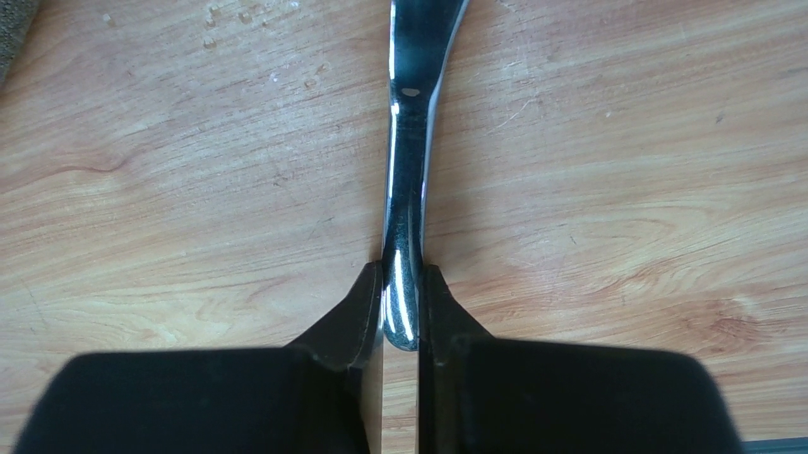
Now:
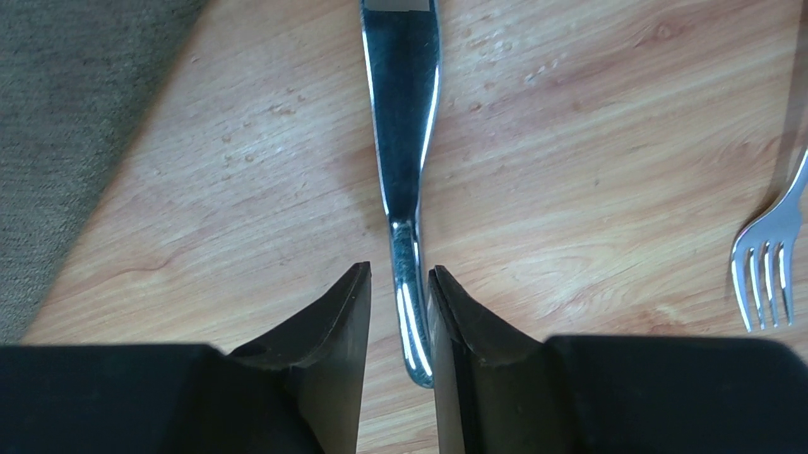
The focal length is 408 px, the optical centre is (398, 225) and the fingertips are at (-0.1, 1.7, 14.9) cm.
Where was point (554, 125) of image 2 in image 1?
[692, 19]
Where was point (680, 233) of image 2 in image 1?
[802, 205]
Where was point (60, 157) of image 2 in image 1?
out of view
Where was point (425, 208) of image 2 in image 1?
[481, 126]
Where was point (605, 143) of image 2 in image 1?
[753, 58]
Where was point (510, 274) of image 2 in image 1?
[567, 233]
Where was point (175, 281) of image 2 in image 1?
[134, 191]
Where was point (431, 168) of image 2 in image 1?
[502, 65]
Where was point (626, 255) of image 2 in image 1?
[721, 226]
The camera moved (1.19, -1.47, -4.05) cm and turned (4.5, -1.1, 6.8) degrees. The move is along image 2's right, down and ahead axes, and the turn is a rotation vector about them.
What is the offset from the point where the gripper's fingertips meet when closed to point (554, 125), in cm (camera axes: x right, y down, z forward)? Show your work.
Match in image 1: (692, 19)
Lens distortion: small
With the camera's turn undone = (692, 19) rotated by (-4.5, 1.1, -6.8) degrees = (668, 23)
Shift in x = 668 − 554 = 114 px
Pixels from centre = 668 − 398 = 270 px
Depth = (focal length × move right − pixels from centre × move ahead) ÷ shift = (408 × 1.19 − 270 × (-4.05)) ÷ 114 = (485.52 − (-1093.5)) ÷ 114 = 1579.02 ÷ 114 = 13.9 cm
Right of the camera = (x − centre x) × depth ÷ focal length = (554 − 398) × 13.9 ÷ 408 = 5.3 cm
Down from the camera = (y − centre y) × depth ÷ focal length = (125 − 225) × 13.9 ÷ 408 = -3.4 cm
Offset = (right, down, depth) − fingertips = (5.3, -3.4, 13.9) − (-0.1, 1.7, 14.9) = (5.4, -5.1, -1.0) cm
Is that point where the fingertips would close? no
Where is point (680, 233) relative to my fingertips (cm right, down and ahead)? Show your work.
Match in image 1: (802, 205)
Lens distortion: small
With the camera's turn undone = (802, 205) rotated by (-4.5, 1.1, -6.8) degrees = (812, 188)
Shift in x = 812 − 680 = 132 px
Pixels from centre = 812 − 398 = 414 px
Depth = (focal length × move right − pixels from centre × move ahead) ÷ shift = (408 × 1.19 − 414 × (-4.05)) ÷ 132 = (485.52 − (-1676.7)) ÷ 132 = 2162.22 ÷ 132 = 16.4 cm
Right of the camera ≈ 11.5 cm
Down from the camera ≈ 0.3 cm
Offset = (right, down, depth) − fingertips = (11.5, 0.3, 16.4) − (-0.1, 1.7, 14.9) = (11.6, -1.4, 1.5) cm
Is that point where the fingertips would close? no
